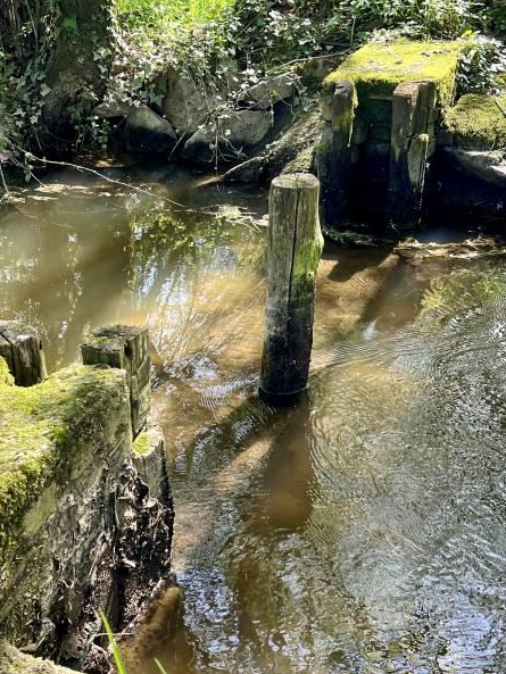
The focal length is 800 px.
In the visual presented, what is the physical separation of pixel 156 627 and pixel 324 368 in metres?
2.90

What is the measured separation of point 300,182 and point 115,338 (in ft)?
7.43

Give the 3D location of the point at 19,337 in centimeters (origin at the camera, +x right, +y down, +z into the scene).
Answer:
(-97, 0, 334)

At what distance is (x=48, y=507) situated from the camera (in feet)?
9.10

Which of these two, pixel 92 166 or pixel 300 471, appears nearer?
pixel 300 471

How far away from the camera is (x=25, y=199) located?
384 inches

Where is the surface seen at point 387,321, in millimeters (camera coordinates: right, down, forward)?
(1175, -138, 7028)

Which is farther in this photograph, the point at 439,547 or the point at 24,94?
the point at 24,94

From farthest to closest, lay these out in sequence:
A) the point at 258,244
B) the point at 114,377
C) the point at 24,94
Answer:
the point at 24,94, the point at 258,244, the point at 114,377

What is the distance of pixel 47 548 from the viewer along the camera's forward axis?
9.18 ft

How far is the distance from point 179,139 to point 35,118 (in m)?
1.82

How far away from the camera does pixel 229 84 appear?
10.7 metres

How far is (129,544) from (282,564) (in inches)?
41.5

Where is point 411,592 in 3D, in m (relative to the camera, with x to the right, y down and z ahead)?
(0.83, 1.34, 4.13)

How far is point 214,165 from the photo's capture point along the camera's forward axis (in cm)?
1055

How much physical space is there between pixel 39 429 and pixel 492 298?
5.49 m

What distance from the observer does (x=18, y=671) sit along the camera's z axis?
237 centimetres

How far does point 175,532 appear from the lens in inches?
180

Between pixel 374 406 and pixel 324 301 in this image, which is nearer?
pixel 374 406

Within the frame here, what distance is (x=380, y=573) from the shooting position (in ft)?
14.0

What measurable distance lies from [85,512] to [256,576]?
1472mm

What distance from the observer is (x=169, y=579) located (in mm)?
4162

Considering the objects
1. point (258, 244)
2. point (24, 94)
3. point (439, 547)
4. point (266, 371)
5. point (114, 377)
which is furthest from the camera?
point (24, 94)
